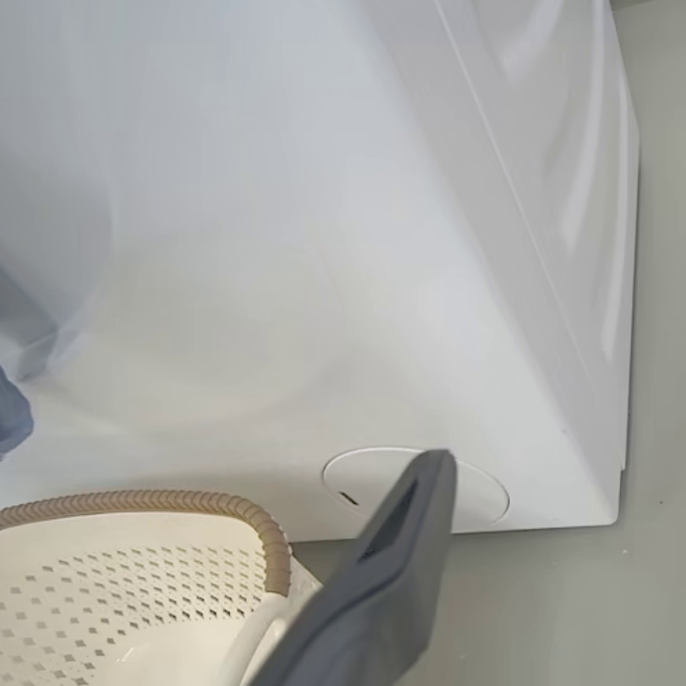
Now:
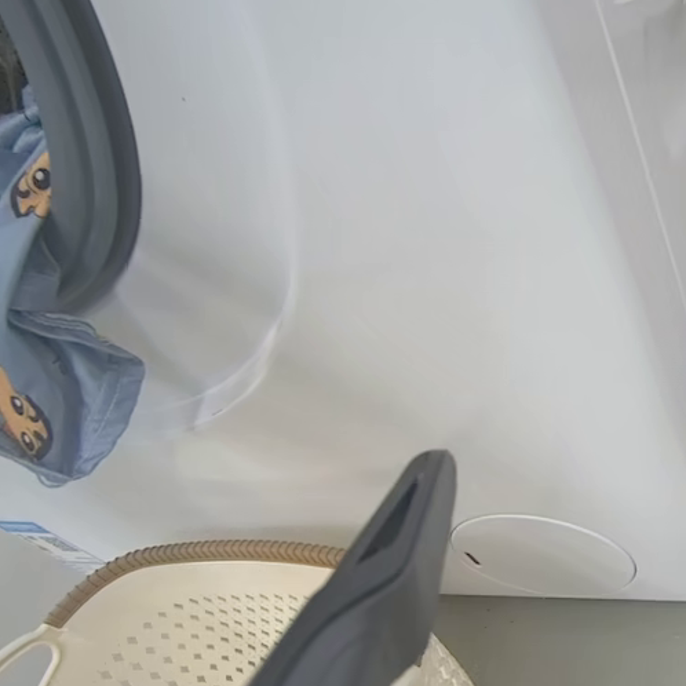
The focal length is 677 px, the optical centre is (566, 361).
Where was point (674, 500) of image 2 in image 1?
[530, 420]
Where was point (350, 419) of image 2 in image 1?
[199, 355]
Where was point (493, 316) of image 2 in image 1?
[324, 235]
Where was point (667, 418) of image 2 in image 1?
[509, 335]
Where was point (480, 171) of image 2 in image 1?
[284, 80]
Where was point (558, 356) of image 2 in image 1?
[395, 275]
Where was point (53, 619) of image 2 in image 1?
out of view
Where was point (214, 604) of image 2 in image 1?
[85, 563]
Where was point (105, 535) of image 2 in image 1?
out of view
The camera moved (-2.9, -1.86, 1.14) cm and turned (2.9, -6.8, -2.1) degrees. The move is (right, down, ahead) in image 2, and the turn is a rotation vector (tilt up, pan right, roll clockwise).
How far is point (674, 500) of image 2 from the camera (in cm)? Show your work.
Match in image 1: (530, 420)
Lens distortion: small
Corrected for the turn = (530, 420) rotated by (-2.9, 6.8, 2.1) degrees = (608, 455)
Parallax in x = 608 − 674 = -66 px
Pixels from centre = 608 − 566 = 42 px
Depth = (focal length × move right − pixels from centre × move ahead) ÷ parallax = (677 × (-2.9) − 42 × 1.14) ÷ (-66) = (-1963.3 − 47.88) ÷ (-66) = -2011.18 ÷ (-66) = 30.5 cm
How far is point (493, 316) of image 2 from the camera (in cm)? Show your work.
Match in image 1: (324, 235)
Lens distortion: small
Corrected for the turn = (324, 235) rotated by (-2.9, 6.8, 2.1) degrees = (417, 267)
Parallax in x = 417 − 493 = -76 px
Pixels from centre = 417 − 566 = -149 px
Depth = (focal length × move right − pixels from centre × move ahead) ÷ parallax = (677 × (-2.9) − (-149) × 1.14) ÷ (-76) = (-1963.3 − (-169.86)) ÷ (-76) = -1793.44 ÷ (-76) = 23.6 cm
